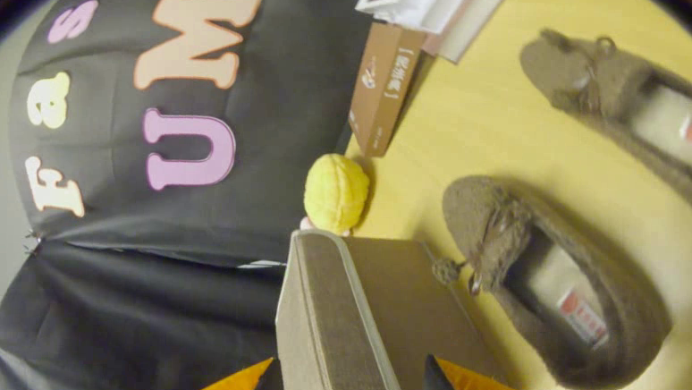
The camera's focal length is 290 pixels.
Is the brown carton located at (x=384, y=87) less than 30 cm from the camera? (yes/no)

No

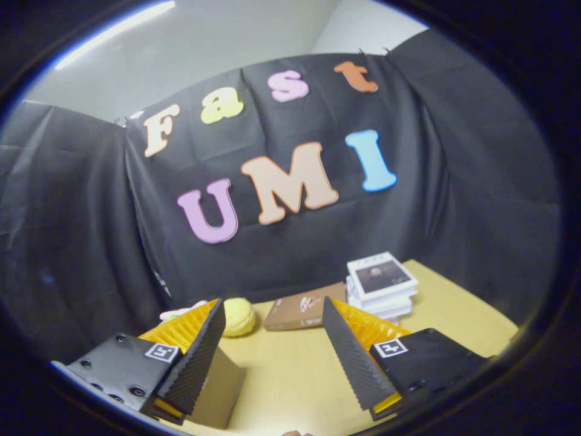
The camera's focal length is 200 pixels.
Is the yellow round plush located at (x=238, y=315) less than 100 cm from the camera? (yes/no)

Yes

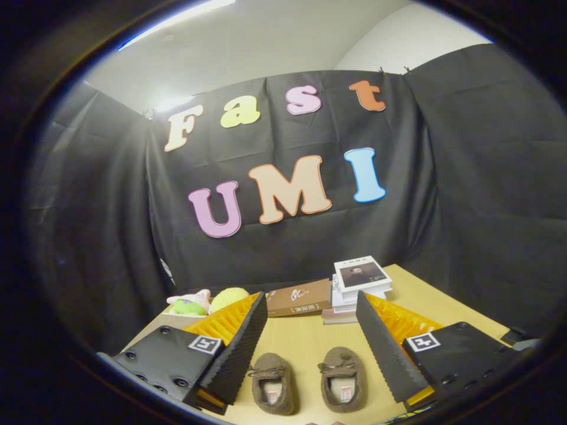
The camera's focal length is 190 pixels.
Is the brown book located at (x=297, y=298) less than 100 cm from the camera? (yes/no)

Yes

